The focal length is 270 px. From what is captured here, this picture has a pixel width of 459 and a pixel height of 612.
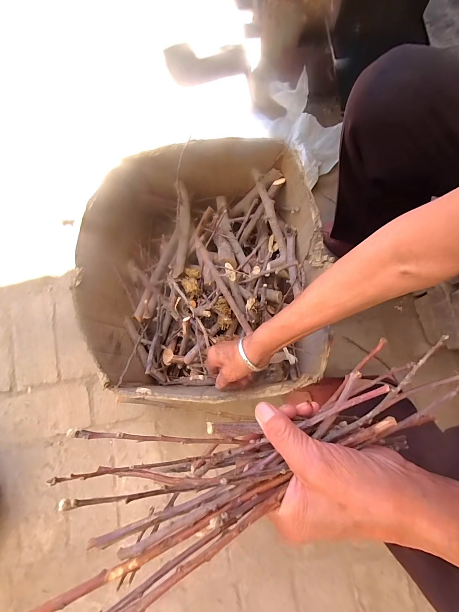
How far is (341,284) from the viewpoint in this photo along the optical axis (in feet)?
0.993

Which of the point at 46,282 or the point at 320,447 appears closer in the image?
the point at 320,447

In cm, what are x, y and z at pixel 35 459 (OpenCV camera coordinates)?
(-44.9, 35.4, 62.9)

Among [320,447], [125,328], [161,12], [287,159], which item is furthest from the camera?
[161,12]

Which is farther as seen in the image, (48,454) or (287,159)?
(48,454)

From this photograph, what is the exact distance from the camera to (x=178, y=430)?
61.4cm

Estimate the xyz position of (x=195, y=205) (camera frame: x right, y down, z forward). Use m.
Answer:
(-0.081, -0.239, 0.649)

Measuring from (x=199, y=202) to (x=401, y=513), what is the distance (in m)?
0.632

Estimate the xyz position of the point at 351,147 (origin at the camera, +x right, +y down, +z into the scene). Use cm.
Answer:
(16.6, -21.6, 37.1)

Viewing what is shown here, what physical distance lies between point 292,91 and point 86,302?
2.324ft

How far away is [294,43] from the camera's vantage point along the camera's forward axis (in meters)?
0.668

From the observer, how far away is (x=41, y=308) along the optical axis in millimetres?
701

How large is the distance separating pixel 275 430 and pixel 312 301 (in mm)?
177

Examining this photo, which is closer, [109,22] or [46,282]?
[46,282]

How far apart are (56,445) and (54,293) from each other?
0.368 m

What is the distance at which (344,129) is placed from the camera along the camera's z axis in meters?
0.375

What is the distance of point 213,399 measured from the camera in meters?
0.413

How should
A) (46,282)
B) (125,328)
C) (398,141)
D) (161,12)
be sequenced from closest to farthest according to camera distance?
(398,141) → (125,328) → (46,282) → (161,12)

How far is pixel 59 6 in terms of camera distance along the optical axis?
1.112 metres

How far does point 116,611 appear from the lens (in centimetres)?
14.3

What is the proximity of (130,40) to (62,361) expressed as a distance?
143.6 centimetres

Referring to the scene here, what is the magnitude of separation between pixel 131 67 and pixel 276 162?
1.250 metres

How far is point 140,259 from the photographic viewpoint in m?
0.643
